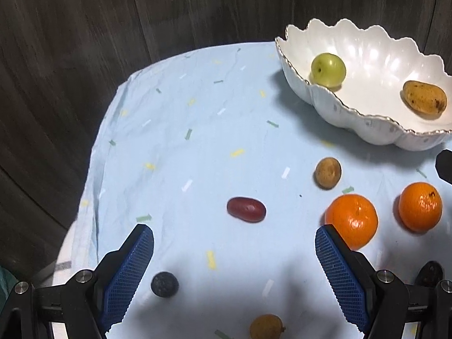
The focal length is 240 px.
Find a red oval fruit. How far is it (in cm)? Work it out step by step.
Pixel: (244, 208)
Edges: (226, 204), (265, 214)
Apparent size = √((265 − 226)² + (214 − 204)²) = 40 px
True size ≈ 3.3 cm
Distance from the camera = focal length × true size / apparent size = 240 × 3.3 / 40 = 19.8 cm
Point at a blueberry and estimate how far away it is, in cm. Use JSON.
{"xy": [165, 285], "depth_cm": 16.0}
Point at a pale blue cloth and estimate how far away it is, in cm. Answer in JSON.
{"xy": [189, 137], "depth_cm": 27.3}
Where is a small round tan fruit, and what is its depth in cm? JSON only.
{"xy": [266, 328], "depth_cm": 13.1}
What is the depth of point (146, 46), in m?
0.42
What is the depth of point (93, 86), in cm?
39.8
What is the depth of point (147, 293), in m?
0.16
